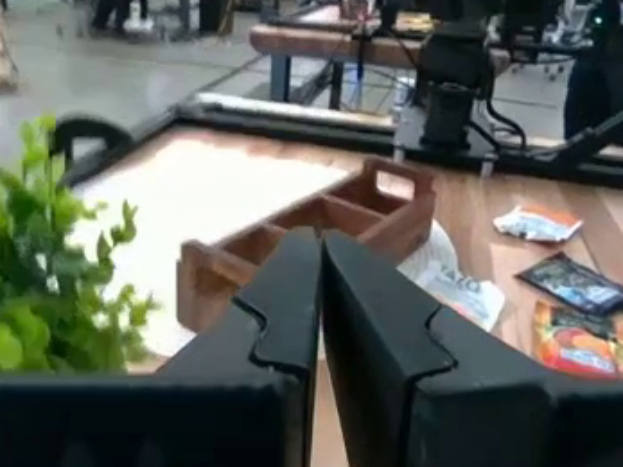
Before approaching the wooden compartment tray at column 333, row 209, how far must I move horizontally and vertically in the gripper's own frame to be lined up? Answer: 3.8 cm to the right, 15.6 cm down
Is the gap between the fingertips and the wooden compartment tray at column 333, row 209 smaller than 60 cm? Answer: Yep
